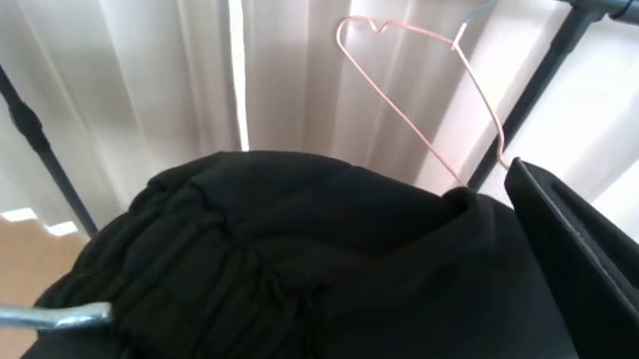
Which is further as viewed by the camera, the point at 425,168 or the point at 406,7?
the point at 425,168

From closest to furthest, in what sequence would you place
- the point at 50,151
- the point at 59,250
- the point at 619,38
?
the point at 619,38 < the point at 50,151 < the point at 59,250

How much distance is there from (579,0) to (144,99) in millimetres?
600

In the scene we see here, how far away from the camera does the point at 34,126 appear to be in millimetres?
602

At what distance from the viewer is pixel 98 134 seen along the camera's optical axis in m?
0.73

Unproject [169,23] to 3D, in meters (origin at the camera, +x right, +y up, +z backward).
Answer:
(-0.200, 0.209, -0.531)

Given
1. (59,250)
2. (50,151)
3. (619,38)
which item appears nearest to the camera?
(619,38)

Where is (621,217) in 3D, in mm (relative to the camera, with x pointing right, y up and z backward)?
(652, -81, -788)

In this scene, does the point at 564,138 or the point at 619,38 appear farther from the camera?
the point at 564,138

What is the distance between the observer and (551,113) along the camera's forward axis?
0.64 meters

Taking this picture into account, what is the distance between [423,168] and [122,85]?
565 millimetres

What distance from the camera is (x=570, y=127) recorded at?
646 mm

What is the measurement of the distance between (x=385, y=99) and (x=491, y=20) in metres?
0.22

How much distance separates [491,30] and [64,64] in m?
0.64

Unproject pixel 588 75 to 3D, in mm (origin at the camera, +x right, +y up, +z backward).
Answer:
(413, 159, -571)

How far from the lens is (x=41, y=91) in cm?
65.0

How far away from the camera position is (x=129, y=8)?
523mm

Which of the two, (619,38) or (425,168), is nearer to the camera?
(619,38)

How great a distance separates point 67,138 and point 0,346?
80.2 centimetres

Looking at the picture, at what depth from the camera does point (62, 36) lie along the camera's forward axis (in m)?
0.57

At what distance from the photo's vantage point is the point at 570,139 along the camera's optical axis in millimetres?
662

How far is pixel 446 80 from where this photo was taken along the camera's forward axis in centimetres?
64.9
